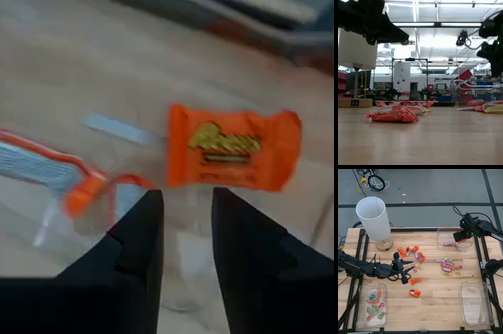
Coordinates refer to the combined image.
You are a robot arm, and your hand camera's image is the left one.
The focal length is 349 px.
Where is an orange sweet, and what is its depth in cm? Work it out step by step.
Location: (235, 149)
Edge pixels: (167, 145), (300, 152)
Apparent size = √((300 - 167)² + (152 - 145)²) = 133 px
Real size ≈ 7.9 cm
Distance = focal length × real size / apparent size = 349 × 7.9 / 133 = 20.7 cm
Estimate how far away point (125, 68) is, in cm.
24.0
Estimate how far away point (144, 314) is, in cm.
6.5
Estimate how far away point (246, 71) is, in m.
0.239
